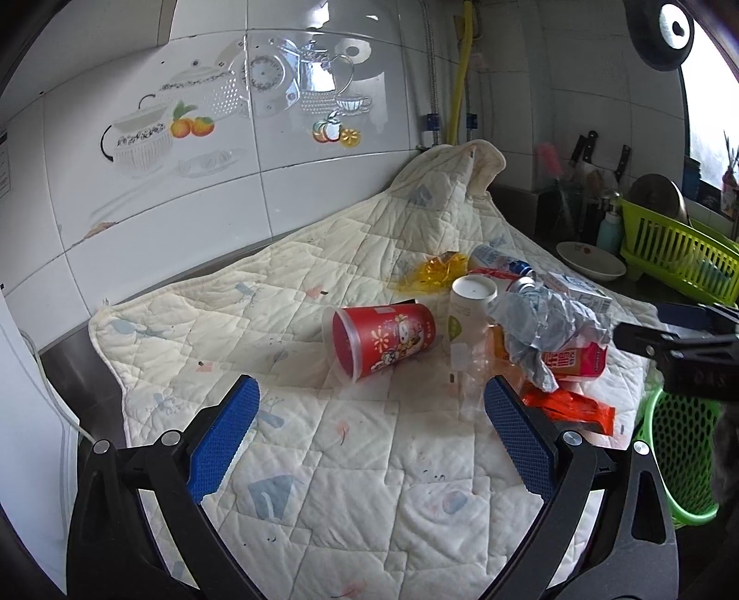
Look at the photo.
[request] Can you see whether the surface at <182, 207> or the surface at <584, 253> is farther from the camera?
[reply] The surface at <584, 253>.
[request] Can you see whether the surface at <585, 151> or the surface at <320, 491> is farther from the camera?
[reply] The surface at <585, 151>.
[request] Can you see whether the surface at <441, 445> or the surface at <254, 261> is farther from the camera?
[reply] The surface at <254, 261>.
